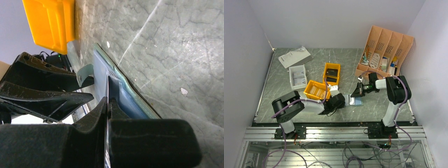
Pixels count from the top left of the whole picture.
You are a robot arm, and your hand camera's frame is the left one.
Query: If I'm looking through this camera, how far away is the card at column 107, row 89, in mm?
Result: ~165 mm
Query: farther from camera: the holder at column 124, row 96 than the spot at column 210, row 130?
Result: Yes
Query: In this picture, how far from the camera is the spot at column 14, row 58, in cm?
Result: ~77 cm
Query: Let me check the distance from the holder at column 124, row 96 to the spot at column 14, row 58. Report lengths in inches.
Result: ~34 in
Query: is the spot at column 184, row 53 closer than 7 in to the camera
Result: Yes
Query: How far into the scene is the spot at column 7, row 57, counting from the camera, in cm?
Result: ~74 cm
